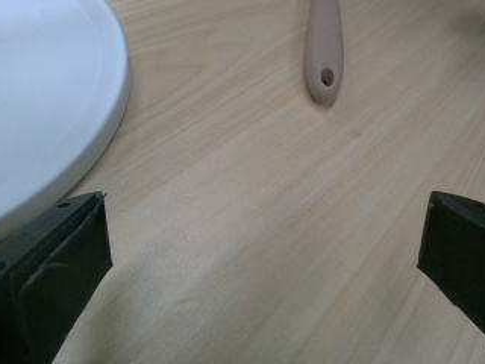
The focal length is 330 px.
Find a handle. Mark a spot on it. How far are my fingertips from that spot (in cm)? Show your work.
Where the fingertips would meet: at (261, 201), depth ≈ 11.2 cm
Handle: at (325, 37), depth ≈ 19.6 cm
Ahead = object depth − fingertip depth = 19.6 − 11.2 = 8.4 cm
Right of the fingertips ≈ 4.6 cm
Down from the fingertips ≈ -9.3 cm
Distance = √(ahead² + right² + down²) = √(8.4² + 4.6² + (-9.3)²) = 13.3 cm
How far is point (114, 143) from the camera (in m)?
0.145
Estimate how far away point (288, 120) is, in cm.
17.3
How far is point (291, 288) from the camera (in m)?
0.126
